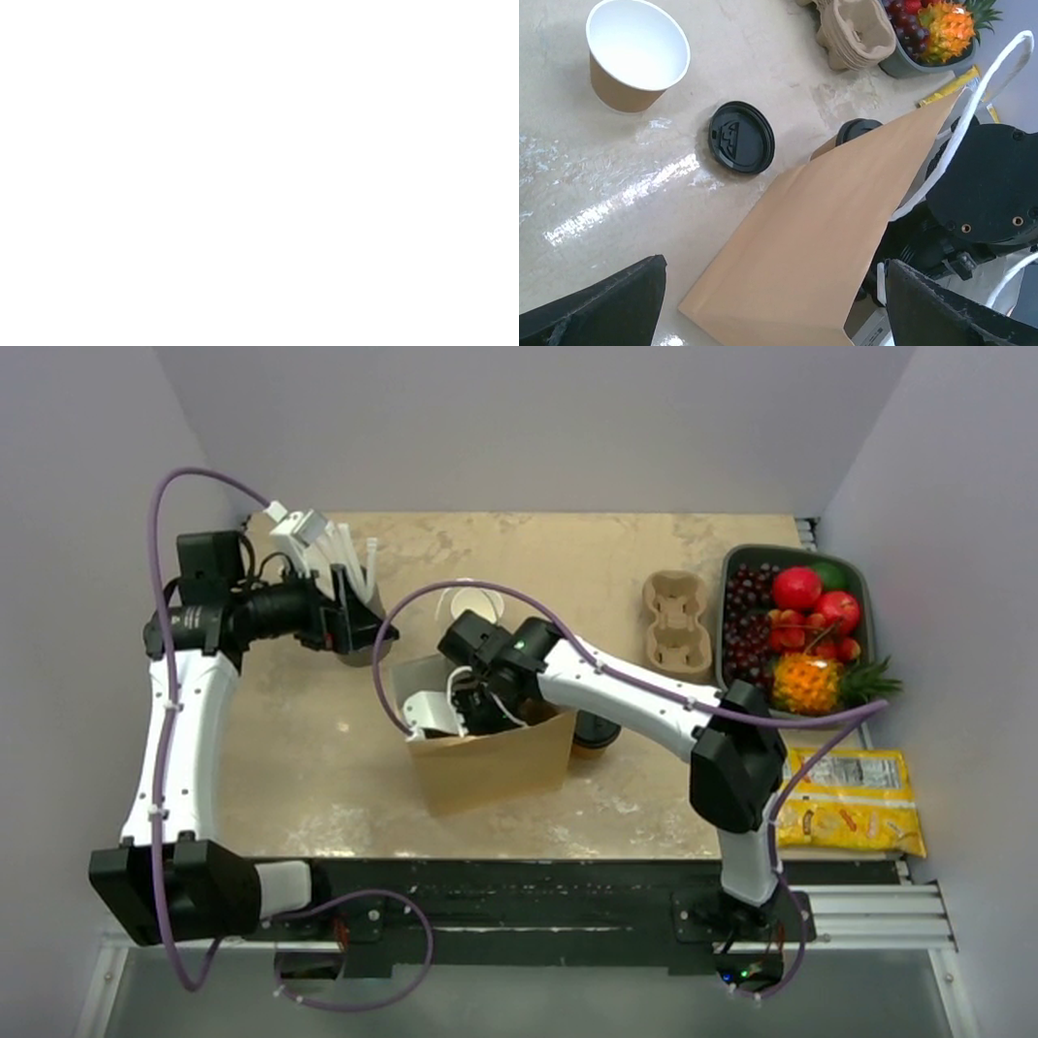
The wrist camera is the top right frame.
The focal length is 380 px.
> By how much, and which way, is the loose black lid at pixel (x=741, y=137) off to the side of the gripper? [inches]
It's 2.1 in to the left.
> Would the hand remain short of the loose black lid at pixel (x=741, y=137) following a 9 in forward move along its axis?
Yes.
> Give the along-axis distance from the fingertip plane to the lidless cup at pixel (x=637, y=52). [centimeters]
25.0 cm ahead.
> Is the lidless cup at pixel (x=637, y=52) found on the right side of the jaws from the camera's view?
No.
